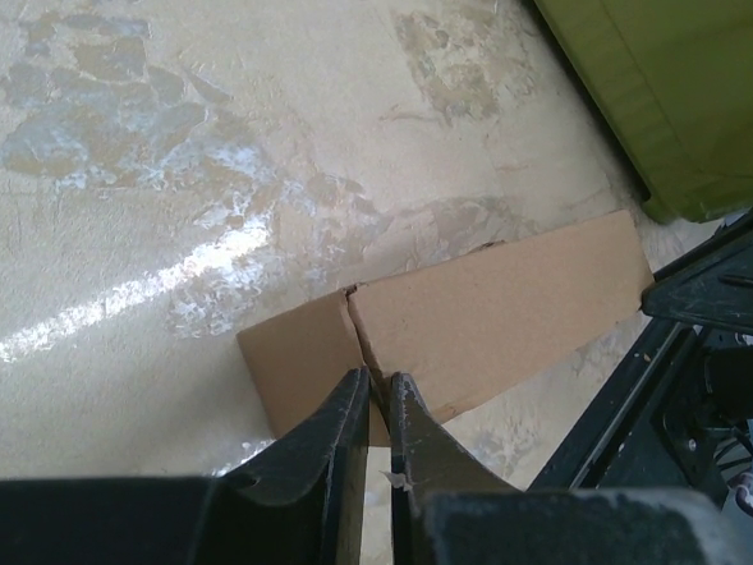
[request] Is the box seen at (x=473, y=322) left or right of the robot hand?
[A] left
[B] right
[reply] [B]
